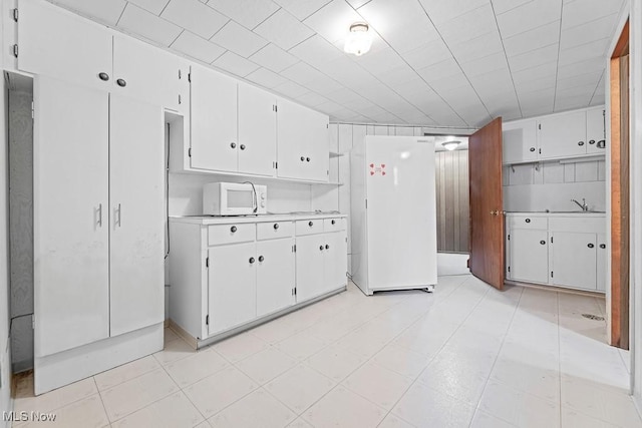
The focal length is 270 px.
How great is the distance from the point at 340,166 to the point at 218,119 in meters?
2.03

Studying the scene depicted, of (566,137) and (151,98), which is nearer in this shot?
(151,98)

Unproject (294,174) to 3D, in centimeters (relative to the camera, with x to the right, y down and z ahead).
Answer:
(-31, -45, 316)

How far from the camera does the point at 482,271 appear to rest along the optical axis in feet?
12.6

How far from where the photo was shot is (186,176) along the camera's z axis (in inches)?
102

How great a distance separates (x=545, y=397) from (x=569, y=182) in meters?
3.48

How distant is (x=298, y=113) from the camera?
3182mm

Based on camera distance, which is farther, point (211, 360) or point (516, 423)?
point (211, 360)

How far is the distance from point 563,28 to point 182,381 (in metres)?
3.56

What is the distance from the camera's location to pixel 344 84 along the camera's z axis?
291cm

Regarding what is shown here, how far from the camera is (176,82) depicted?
223 centimetres

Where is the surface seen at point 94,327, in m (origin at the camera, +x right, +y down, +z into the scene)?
(-1.42, 0.71, 1.71)

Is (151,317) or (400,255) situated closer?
(151,317)

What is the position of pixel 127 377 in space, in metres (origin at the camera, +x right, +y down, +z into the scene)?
(-1.21, 1.02, 1.70)

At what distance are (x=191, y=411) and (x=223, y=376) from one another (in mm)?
301

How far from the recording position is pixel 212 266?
2043 mm

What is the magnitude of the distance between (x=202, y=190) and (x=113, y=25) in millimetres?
1383

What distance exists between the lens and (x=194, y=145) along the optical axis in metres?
2.32

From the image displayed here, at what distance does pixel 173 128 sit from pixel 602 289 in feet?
15.8

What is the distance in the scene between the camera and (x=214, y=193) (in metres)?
2.45

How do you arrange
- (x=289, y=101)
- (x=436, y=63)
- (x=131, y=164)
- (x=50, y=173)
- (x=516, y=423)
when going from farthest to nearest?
(x=289, y=101), (x=436, y=63), (x=131, y=164), (x=50, y=173), (x=516, y=423)

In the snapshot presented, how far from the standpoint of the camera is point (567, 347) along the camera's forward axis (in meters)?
2.02

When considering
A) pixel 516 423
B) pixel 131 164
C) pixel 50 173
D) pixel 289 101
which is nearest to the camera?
pixel 516 423
